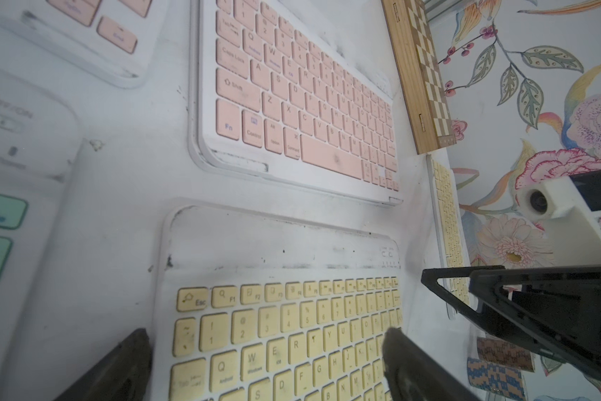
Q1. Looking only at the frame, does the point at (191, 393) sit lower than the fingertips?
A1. Yes.

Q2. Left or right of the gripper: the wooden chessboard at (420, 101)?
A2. Hmm, right.

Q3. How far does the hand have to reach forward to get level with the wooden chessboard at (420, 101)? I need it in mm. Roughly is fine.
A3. The wooden chessboard at (420, 101): 316 millimetres.

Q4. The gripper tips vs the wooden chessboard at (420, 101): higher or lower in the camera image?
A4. The gripper tips are lower in the camera image.

